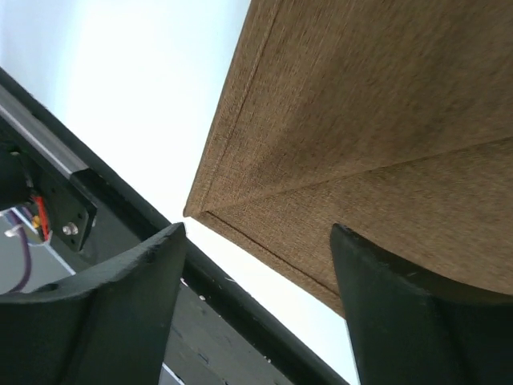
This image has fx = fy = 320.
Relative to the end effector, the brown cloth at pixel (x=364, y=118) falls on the right.
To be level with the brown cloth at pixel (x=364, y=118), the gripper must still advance 5.3 centimeters.
